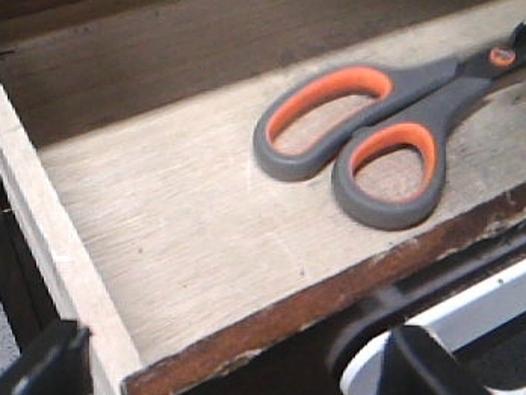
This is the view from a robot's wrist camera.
Sliding the scissors near (x=413, y=112) over to the drawer near (x=218, y=279) would move it in the image in this vertical direction: down.
Left/right direction to push the drawer near (x=218, y=279) to the scissors near (x=413, y=112): right.
